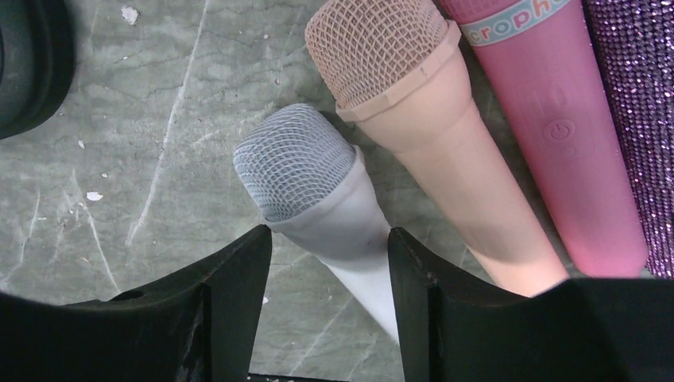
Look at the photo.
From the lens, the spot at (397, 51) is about 10.2 cm away.
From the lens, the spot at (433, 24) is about 10.5 cm away.
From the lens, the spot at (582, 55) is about 11.3 cm away.
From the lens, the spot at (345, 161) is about 13.0 cm away.
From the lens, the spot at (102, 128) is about 16.2 cm away.
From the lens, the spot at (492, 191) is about 13.9 cm away.
